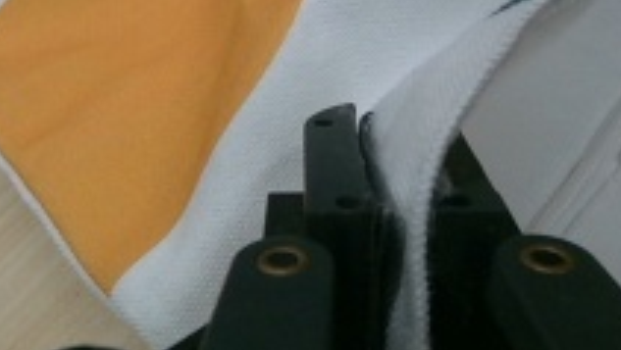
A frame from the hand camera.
Between the surface at x=431, y=198 and the surface at x=257, y=39, which is nearer the lens? -> the surface at x=431, y=198
Figure out whether the surface at x=133, y=22 or the point at pixel x=401, y=186 is nearer the camera. -> the point at pixel x=401, y=186
I'd like the distance from the camera to the surface at x=254, y=260. In inches, please. -> 2.9 inches
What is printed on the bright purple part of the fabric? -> That part is orange, not purple, and looks plain.
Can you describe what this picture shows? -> A black gripper is pinching a fold of white and orange fabric that lies on a pale surface.
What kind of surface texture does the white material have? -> It has a fine woven or knitted texture.
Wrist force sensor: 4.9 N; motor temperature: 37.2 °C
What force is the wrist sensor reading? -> 4.9 N
